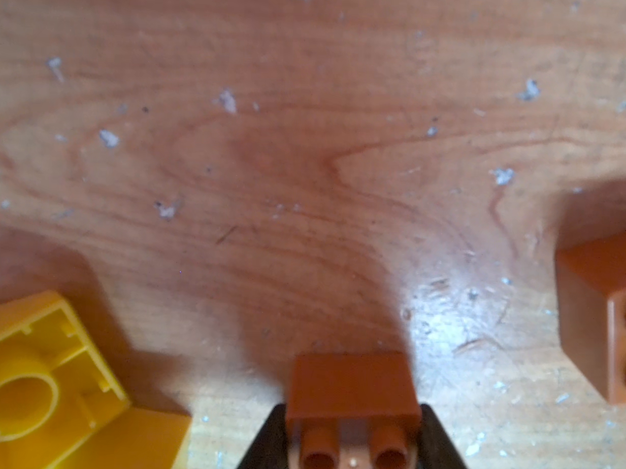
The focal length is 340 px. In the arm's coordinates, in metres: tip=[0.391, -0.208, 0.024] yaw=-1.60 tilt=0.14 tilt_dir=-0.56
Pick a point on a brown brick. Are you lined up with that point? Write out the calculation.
Brown brick: pixel (349, 385)
Where the gripper would land: (347, 419)
Gap right in the image ≈ 0.000 m
Gap up in the image ≈ 0.016 m
Image right, in the arm's axes = (cos(yaw), sin(yaw)) = (cos(-1.60), sin(-1.60)) = (-0.029, -1.000)
Image up, in the arm's axes = (-sin(yaw), cos(yaw)) = (1.000, -0.029)
Move = gap right · image right + gap up · image up = 0.000 · (-0.029, -1.000) + 0.016 · (1.000, -0.029) = (0.016, 0.000) m
New position = tip + move = (0.391, -0.208) + (0.016, 0.000) = (0.407, -0.208) m
Length of the move = √(0.016² + 0.000²) = 0.016 m
Lined up (within 0.02 m)? 0.016 < 0.02, so yes
